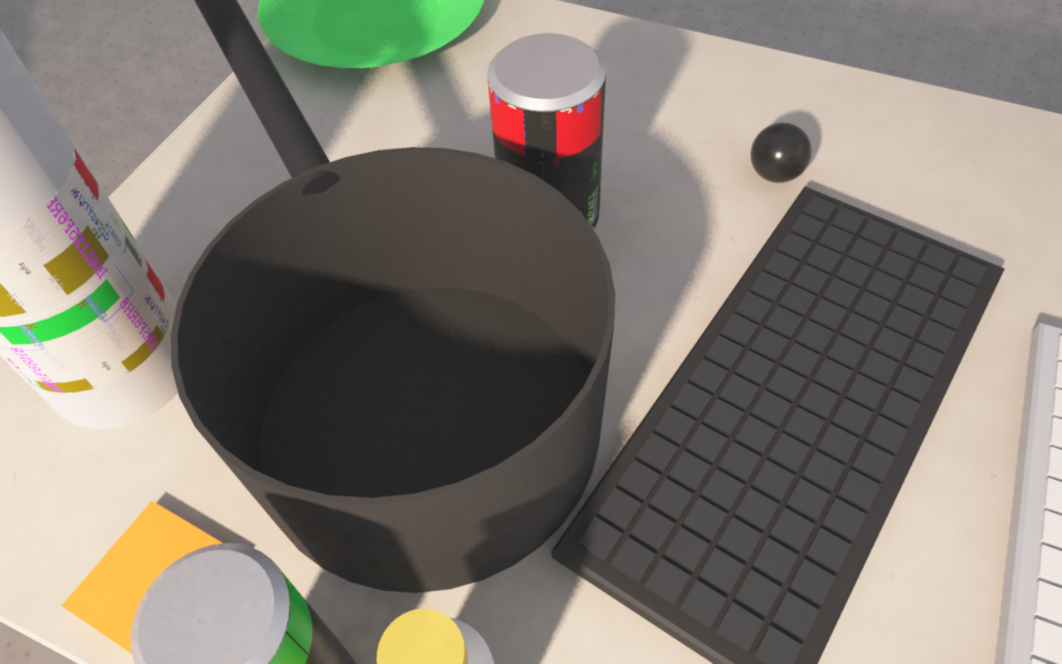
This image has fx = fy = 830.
> How distant is the keyboard at x=783, y=437 from the ball at x=781, y=153?
Around 7.9in.
> please estimate depth for the point at x=798, y=446
Around 17.1in.
> If you measured straight from the pot at x=397, y=349 to the can at x=551, y=114 with a ruler, what would you get?
Around 6.5in.
> Depth comparison between the ball at x=781, y=153 and the can at x=551, y=114: which is farther?
The ball.
> Depth-wise, which is further back, the point at x=260, y=173 or the keyboard at x=783, y=437?
The point at x=260, y=173.
> what is distance of the pot at x=397, y=349 to the camera
Around 19.4in.
> Tell me if the point at x=299, y=180 is farther away than the point at x=169, y=628. (yes/no)
Yes.
